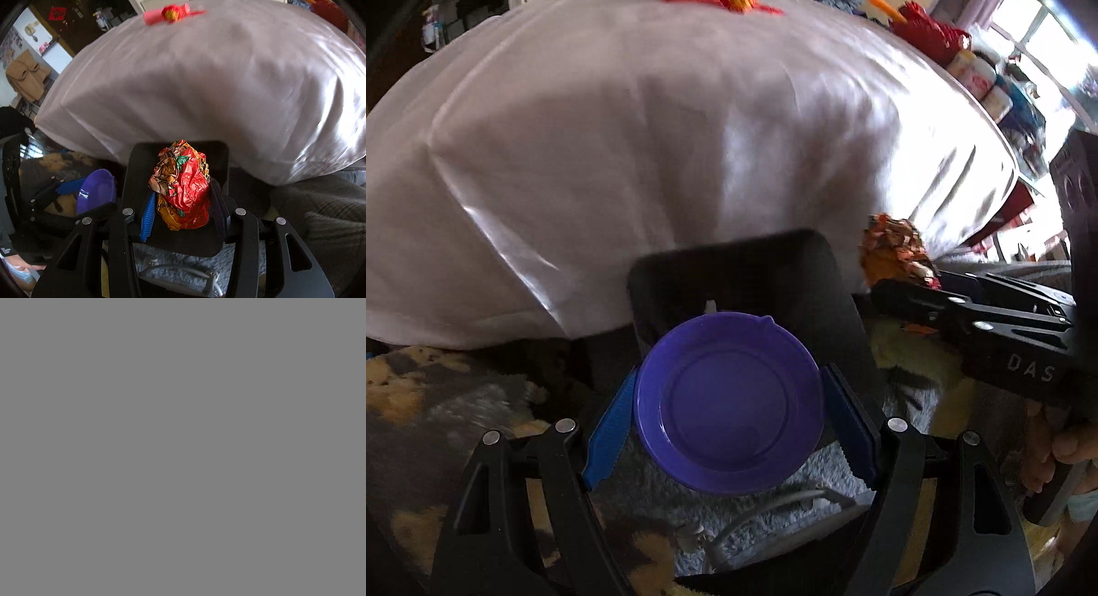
Which has the lower depth value, the purple plastic plate at <729, 403> or pixel <917, 365>? Reply in plain English. Answer: Of the purple plastic plate at <729, 403> and pixel <917, 365>, the shallower in depth is the purple plastic plate at <729, 403>.
Give the depth of the wrapper at <897, 252> relative to the camera. Reply in plain English. Answer: The camera sees the wrapper at <897, 252> at a depth of 12.6 centimeters.
Which object has the greater depth, pixel <825, 480> or the black bin at <732, 266>? Reply in plain English. Answer: For pixel <825, 480> versus the black bin at <732, 266>, the deeper object is pixel <825, 480>.
I'm trying to figure out if pixel <682, 491> or pixel <740, 213> is closer to the camera. Which? Reply in plain English. Answer: The nearer to the camera, of pixel <682, 491> and pixel <740, 213>, is pixel <740, 213>.
Which sits closer to the camera, pixel <881, 463> or pixel <793, 118>, in this frame? Reply in plain English. Answer: In this photo, of pixel <881, 463> and pixel <793, 118>, the one closer to the camera is pixel <881, 463>.
Taking 40 centimeters as the threshold, is pixel <619, 185> beyond it from the camera? Yes or no? Answer: No.
